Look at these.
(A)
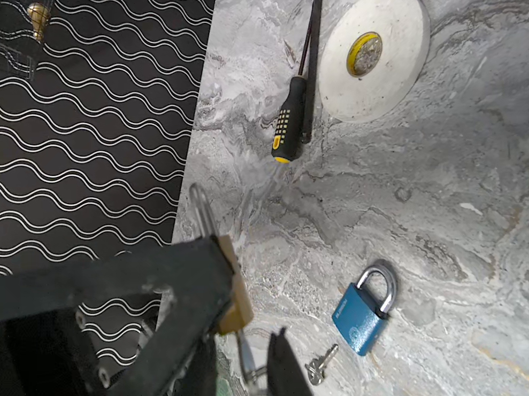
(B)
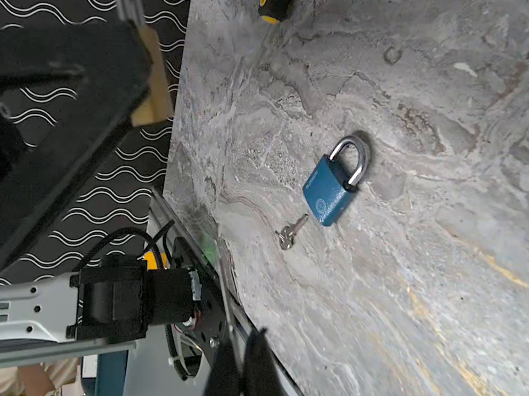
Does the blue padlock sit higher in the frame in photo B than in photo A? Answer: Yes.
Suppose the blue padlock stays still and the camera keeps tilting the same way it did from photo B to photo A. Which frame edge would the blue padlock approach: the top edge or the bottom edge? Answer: The bottom edge.
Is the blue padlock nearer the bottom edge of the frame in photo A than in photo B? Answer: Yes.
